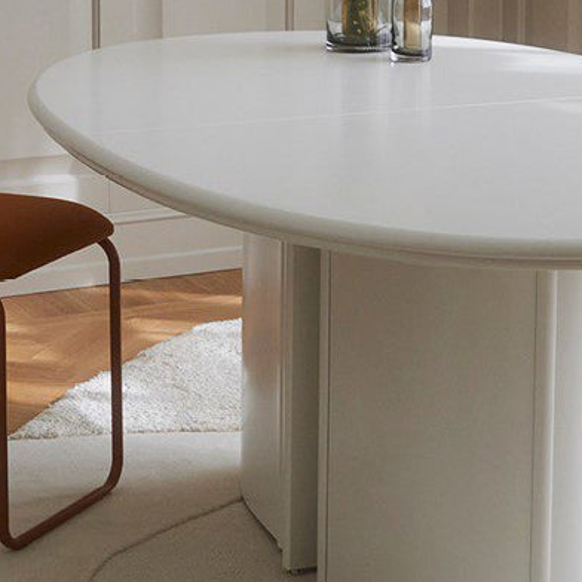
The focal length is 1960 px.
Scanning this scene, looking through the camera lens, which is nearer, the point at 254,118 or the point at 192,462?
the point at 254,118

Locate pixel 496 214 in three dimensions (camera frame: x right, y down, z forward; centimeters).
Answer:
(22, -8, 207)

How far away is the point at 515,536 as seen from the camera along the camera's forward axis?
2478 millimetres

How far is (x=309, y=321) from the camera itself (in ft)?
9.14

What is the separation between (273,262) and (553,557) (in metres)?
0.65

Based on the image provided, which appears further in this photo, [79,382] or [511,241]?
[79,382]

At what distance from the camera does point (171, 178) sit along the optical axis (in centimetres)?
229

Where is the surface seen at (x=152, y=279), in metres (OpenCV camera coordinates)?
(-0.32, -0.03, 4.56)

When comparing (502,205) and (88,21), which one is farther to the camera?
(88,21)

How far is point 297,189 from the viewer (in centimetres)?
221

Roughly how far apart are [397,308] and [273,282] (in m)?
0.42

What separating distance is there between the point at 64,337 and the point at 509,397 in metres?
1.80

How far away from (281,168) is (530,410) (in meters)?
0.44

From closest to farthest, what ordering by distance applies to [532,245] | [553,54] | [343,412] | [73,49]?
[532,245] → [343,412] → [553,54] → [73,49]

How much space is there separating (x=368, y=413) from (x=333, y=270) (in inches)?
8.0

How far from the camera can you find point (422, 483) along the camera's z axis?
8.27ft

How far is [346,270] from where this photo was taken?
8.55 ft

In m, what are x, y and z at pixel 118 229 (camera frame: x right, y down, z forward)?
(-0.39, -0.14, 4.52)

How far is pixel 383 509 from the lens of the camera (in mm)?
2592

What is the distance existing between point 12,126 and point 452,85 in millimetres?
1719

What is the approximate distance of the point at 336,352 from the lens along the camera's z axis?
2646 mm

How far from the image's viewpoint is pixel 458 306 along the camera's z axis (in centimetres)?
245

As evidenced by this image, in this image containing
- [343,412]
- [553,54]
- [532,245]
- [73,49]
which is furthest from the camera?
[73,49]
